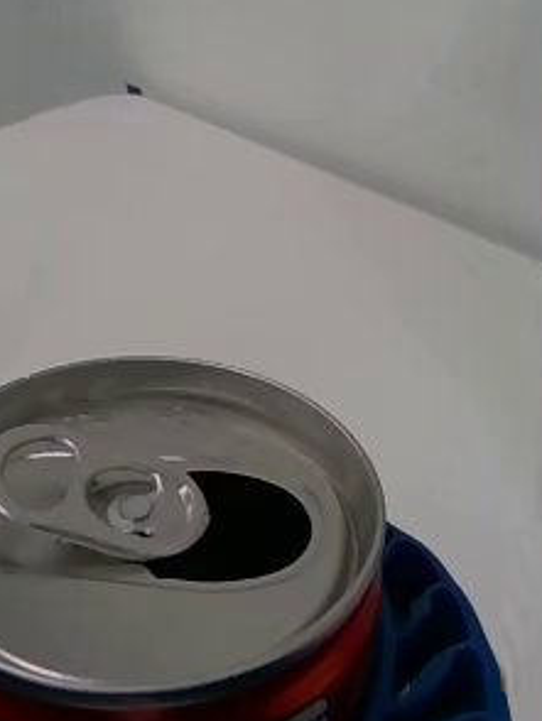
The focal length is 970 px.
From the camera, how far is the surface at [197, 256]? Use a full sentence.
As far as I can tell, the surface at [197, 256] is 55.9cm from the camera.
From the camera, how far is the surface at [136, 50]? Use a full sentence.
As far as I can tell, the surface at [136, 50] is 82.5cm from the camera.
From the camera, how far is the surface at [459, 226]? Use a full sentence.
As far as I can tell, the surface at [459, 226] is 58.4cm from the camera.
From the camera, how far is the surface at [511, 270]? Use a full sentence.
As far as I can tell, the surface at [511, 270] is 51.5cm from the camera.
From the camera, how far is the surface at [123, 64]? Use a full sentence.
As far as I can tell, the surface at [123, 64] is 85.4cm from the camera.
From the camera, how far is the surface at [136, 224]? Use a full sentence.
As far as I can tell, the surface at [136, 224] is 60.2cm from the camera.
